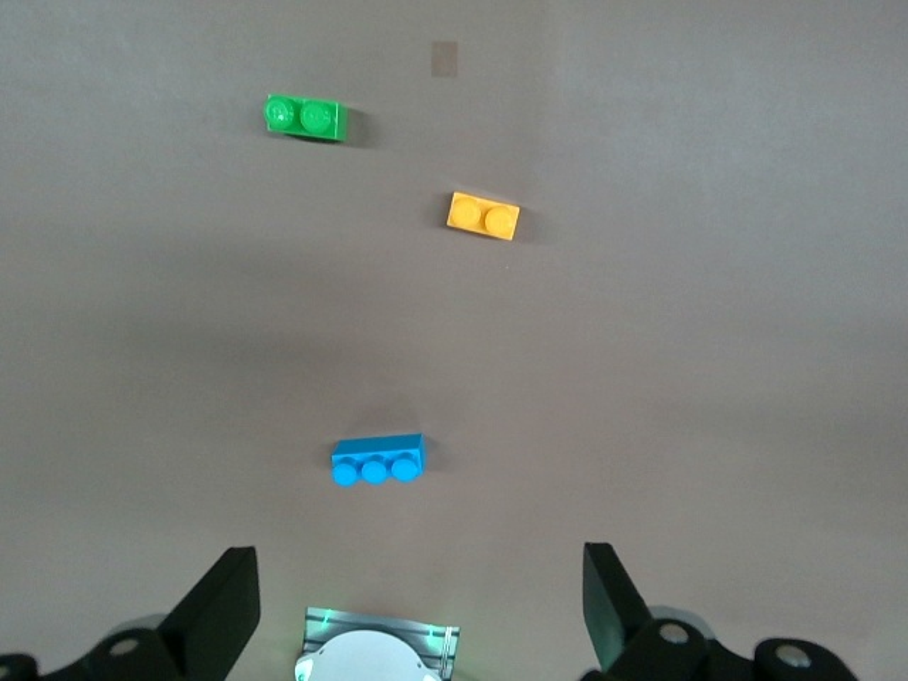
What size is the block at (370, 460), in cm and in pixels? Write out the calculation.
True size: about 9.7 cm
Endpoints: (333, 464), (425, 456)
Apparent size = sqrt((425 - 333)^2 + (464 - 456)^2) = 92 px
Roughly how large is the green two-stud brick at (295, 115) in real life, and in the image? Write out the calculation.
True size: about 7.0 cm
Endpoints: (265, 112), (346, 122)
Apparent size = sqrt((346 - 265)^2 + (122 - 112)^2) = 82 px
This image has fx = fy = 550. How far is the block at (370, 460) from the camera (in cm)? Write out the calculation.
Depth = focal length * true size / apparent size = 550 * 9.7 / 92 = 58.0 cm
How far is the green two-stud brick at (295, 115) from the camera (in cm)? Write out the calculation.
Depth = focal length * true size / apparent size = 550 * 7.0 / 82 = 47.0 cm
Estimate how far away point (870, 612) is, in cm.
67.1
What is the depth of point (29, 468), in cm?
64.0
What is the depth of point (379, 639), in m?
0.683
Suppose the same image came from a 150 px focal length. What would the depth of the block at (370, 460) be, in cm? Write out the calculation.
Depth = focal length * true size / apparent size = 150 * 9.7 / 92 = 15.8 cm
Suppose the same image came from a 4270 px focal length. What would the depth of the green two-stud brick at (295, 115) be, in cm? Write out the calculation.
Depth = focal length * true size / apparent size = 4270 * 7.0 / 82 = 364.5 cm
